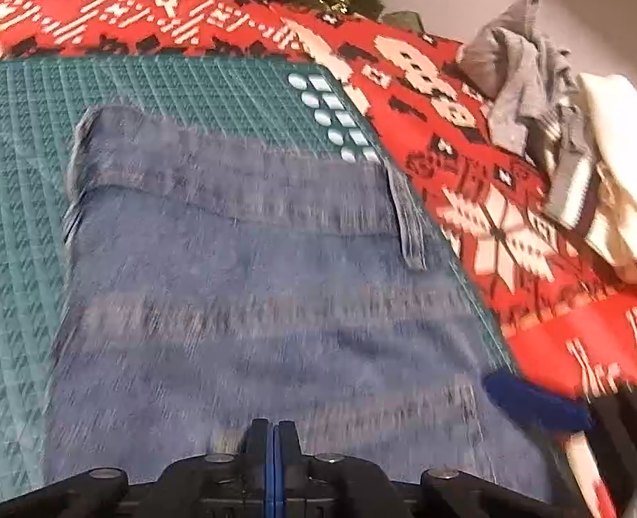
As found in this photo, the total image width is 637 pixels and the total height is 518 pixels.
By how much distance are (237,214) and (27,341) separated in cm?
9.4

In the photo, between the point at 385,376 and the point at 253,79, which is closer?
the point at 385,376

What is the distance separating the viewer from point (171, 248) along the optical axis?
173mm

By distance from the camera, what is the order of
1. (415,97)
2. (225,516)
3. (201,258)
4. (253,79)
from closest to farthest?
(225,516) → (201,258) → (253,79) → (415,97)

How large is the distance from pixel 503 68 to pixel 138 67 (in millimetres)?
325

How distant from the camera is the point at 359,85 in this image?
14.60 inches

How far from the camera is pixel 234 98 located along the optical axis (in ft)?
0.976

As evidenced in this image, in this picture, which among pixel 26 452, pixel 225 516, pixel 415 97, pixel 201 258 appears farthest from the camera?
pixel 415 97

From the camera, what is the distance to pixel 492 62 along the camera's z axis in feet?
1.462

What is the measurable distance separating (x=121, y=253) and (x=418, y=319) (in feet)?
0.412

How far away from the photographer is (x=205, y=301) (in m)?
0.170

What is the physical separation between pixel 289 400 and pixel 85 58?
0.749ft

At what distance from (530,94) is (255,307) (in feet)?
1.168

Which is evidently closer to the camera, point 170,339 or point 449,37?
point 170,339

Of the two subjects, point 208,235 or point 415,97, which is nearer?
point 208,235

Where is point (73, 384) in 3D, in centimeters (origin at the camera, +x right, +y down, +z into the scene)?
(-6.8, 3.4, 13.1)

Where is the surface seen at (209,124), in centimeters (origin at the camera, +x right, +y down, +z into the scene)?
(-5.8, -7.4, 27.4)

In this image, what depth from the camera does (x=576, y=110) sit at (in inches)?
15.74

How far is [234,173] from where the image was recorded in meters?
0.215

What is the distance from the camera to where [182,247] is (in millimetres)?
177

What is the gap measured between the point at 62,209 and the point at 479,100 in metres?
0.385

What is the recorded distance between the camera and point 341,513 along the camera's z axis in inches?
3.58

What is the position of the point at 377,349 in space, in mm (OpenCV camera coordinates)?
(23, 35, 202)
